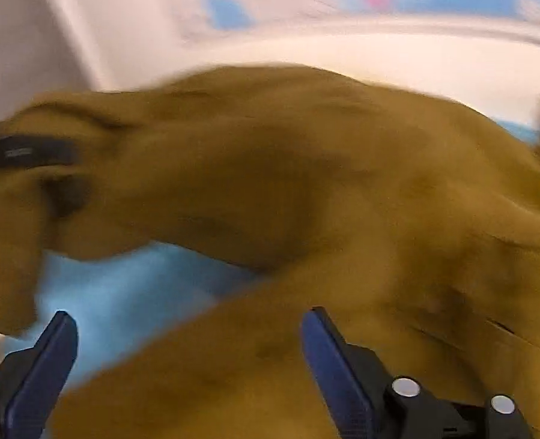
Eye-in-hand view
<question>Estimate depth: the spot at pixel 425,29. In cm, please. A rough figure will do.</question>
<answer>33cm.</answer>
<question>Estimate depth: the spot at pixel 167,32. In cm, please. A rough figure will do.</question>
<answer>68cm.</answer>
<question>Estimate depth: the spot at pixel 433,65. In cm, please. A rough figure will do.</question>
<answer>36cm.</answer>
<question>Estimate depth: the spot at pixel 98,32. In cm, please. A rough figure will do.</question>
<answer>93cm.</answer>
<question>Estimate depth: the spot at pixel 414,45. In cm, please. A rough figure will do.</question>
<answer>36cm.</answer>
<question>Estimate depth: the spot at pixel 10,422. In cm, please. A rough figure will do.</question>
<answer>5cm.</answer>
